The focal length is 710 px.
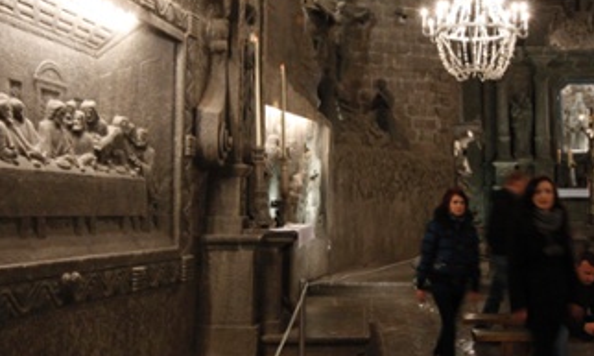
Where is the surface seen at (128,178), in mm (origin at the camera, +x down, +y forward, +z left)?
(-4, 4552, 1072)

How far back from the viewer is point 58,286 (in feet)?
12.3

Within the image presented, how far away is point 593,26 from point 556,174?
5.38 meters

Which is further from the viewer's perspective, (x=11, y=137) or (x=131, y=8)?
(x=131, y=8)

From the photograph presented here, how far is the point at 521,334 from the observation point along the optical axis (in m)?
4.70

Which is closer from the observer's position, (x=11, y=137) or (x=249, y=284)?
(x=11, y=137)

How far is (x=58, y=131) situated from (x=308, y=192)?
688cm

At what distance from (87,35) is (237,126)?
1.75 m

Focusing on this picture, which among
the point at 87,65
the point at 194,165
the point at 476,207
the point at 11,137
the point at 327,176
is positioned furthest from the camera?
the point at 476,207

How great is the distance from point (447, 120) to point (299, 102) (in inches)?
177

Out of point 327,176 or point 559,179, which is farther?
point 559,179

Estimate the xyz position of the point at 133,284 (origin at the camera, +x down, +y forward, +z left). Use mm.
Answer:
(665, 4514, 1020)

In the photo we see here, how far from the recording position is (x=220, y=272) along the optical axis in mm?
5585

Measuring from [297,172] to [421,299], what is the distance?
17.1 feet

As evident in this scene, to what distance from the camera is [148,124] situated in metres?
4.83

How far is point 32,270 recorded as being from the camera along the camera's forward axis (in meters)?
3.54

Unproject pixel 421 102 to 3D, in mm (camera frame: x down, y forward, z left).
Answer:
(-1411, 13051, -2318)

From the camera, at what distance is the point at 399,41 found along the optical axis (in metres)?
12.9

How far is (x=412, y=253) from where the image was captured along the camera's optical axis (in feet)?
42.1

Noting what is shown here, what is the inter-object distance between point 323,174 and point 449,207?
250 inches

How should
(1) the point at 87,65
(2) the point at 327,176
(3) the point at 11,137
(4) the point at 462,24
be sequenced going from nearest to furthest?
(3) the point at 11,137, (1) the point at 87,65, (4) the point at 462,24, (2) the point at 327,176

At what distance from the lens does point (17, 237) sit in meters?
3.57

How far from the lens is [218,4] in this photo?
5669 mm
